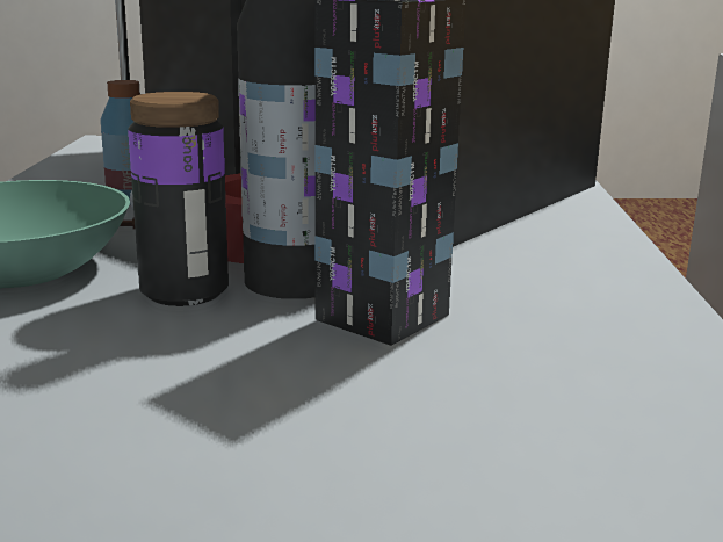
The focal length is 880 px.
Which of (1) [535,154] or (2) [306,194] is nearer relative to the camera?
(2) [306,194]

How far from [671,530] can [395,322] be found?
21.8 centimetres

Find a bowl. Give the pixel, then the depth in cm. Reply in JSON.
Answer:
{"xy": [8, 221], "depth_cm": 72.1}

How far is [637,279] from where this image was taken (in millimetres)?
676

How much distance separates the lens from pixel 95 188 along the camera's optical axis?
723mm

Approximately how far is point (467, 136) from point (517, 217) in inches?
5.21

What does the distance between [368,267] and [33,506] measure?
24.3 centimetres

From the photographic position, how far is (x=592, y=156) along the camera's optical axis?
36.49 inches

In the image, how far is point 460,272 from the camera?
684mm

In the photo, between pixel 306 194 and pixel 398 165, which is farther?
pixel 306 194

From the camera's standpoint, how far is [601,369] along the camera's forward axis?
1.725 feet

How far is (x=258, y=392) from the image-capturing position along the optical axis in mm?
490

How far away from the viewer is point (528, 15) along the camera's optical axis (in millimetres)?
756

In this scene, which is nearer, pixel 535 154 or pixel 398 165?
pixel 398 165

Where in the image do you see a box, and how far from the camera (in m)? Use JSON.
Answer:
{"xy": [385, 160], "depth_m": 0.517}

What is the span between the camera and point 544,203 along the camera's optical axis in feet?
2.831

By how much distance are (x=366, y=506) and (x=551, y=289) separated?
12.14 inches

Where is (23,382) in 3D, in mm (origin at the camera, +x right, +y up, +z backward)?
(-191, -63, -497)

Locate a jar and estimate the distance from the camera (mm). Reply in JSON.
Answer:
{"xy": [179, 196], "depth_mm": 576}

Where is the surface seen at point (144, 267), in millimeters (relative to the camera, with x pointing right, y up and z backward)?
(-149, 2, -602)
